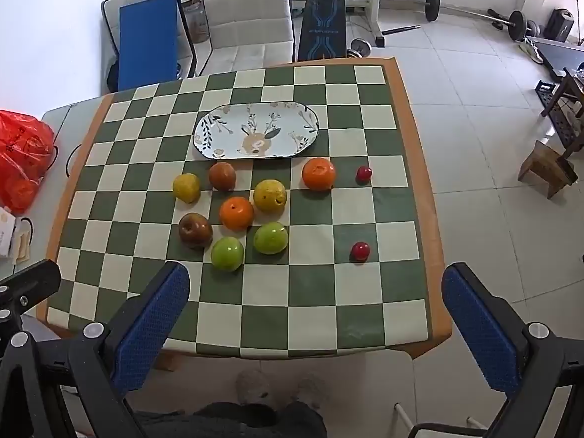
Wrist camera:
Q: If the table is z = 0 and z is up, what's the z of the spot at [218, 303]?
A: 0 mm
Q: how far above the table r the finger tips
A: 392 mm
